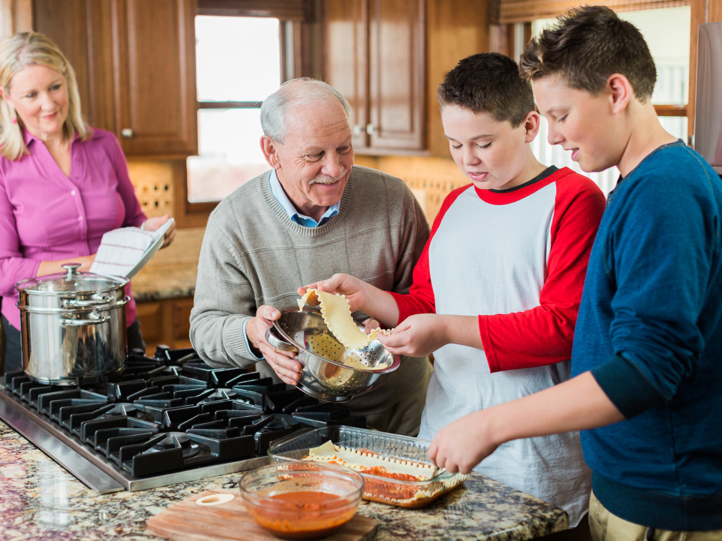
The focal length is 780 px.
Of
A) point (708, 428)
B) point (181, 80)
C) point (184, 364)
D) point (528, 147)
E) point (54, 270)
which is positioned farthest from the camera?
point (181, 80)

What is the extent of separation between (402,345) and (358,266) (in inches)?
19.6

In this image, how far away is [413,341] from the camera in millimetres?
1297

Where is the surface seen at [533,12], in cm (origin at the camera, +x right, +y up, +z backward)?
(69, 103, -314)

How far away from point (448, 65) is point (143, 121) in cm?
139

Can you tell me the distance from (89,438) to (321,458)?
43 centimetres

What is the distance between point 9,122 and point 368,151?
1.76 meters

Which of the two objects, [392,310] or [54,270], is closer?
[392,310]

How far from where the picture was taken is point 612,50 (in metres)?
1.03

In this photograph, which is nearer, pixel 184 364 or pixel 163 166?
pixel 184 364

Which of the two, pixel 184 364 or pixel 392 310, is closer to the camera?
pixel 392 310

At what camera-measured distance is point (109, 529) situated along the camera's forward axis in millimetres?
1066

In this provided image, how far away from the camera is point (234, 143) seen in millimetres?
4138

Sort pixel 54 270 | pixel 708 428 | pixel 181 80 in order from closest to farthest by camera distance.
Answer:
pixel 708 428 < pixel 54 270 < pixel 181 80

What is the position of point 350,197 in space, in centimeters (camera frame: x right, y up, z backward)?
(-2, 17, -182)

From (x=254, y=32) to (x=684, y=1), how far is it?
2.26m

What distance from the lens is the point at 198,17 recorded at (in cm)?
392

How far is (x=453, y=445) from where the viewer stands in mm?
1006

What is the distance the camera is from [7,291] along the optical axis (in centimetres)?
239

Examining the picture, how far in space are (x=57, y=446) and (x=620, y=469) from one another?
953 mm

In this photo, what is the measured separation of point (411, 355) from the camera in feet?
4.34

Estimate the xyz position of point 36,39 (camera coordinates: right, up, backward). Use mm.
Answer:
(-1002, 714, -2407)

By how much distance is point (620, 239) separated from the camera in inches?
39.7
